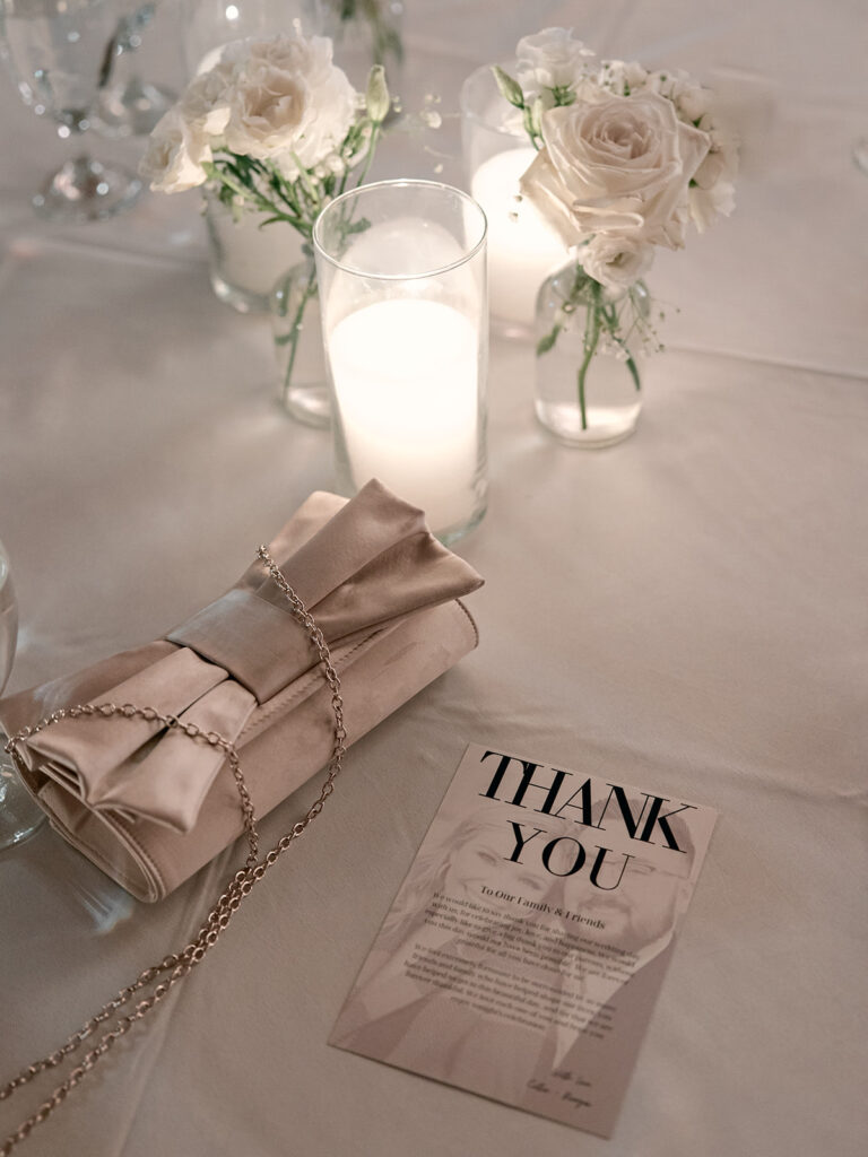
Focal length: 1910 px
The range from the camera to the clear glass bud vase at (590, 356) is 1003 millimeters.
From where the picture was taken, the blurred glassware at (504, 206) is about 1090 millimeters away.
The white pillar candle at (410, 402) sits 953 millimeters from the camera.
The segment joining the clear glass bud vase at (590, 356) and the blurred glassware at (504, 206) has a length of 137 millimeters.
